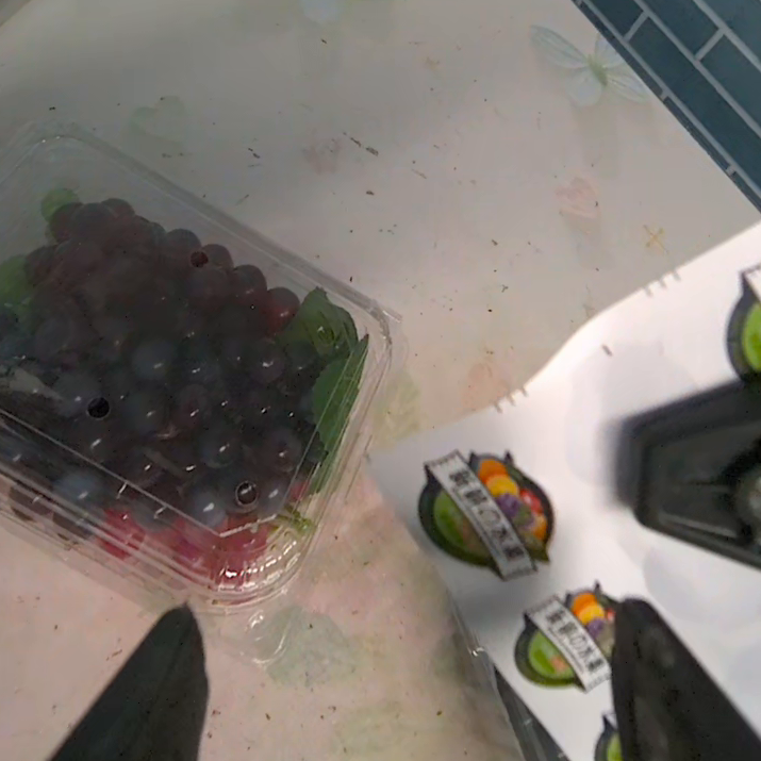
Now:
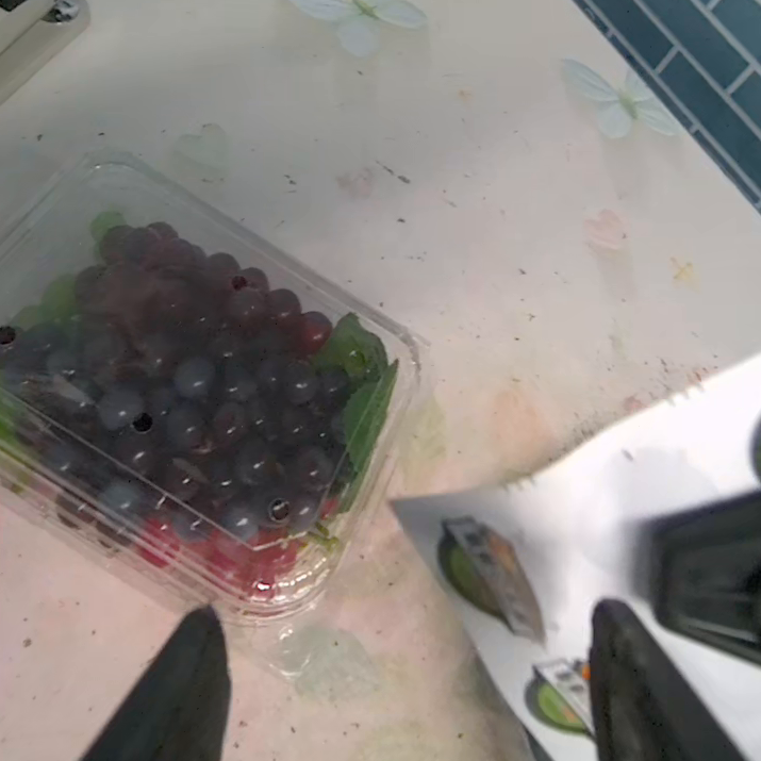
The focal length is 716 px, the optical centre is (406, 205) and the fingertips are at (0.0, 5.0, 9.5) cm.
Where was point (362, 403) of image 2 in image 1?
[331, 381]
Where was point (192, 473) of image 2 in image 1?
[153, 458]
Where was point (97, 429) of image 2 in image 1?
[50, 417]
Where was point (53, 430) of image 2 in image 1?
[3, 420]
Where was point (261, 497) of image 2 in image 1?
[228, 480]
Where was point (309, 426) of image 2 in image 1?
[277, 406]
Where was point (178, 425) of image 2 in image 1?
[137, 409]
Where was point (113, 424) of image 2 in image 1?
[67, 410]
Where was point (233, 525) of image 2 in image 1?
[199, 511]
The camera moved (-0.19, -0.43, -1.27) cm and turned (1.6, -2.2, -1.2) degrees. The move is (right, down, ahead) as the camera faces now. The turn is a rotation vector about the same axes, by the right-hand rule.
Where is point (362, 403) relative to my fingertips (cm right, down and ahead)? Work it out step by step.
Match in image 1: (331, 381)
Lens distortion: small
Without the rotation = (331, 381) rotated by (-1.6, 2.2, 1.2) degrees = (354, 400)
Parallax in x = 354 − 362 = -8 px, too small to triangulate
Depth ≈ 32.1 cm
Right of the camera ≈ -2.0 cm
Down from the camera ≈ 8.3 cm
From the fingertips = (right, down, depth) − fingertips = (-2.0, 8.3, 32.1) − (0.0, 5.0, 9.5) = (-2.0, 3.3, 22.6) cm
Between the fingers? no
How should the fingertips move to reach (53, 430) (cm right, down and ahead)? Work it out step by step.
Match in image 1: (3, 420)
Lens distortion: small
Without the rotation = (3, 420) rotated by (-1.6, 2.2, 1.2) degrees = (31, 429)
Parallax in x = 31 − 53 = -22 px
Pixels from centre = 31 − 406 = -375 px
Depth = (focal length × move right − pixels from centre × move ahead) / parallax = (716 × (-0.19) − (-375) × (-1.27)) / (-22) = (-136.04 − 476.25) / (-22) = -612.29 / (-22) = 27.8 cm
Right of the camera ≈ -13.6 cm
Down from the camera ≈ 8.1 cm
From the fingertips = (right, down, depth) − fingertips = (-13.6, 8.1, 27.8) − (0.0, 5.0, 9.5) = (-13.6, 3.1, 18.3) cm
Between the fingers? no
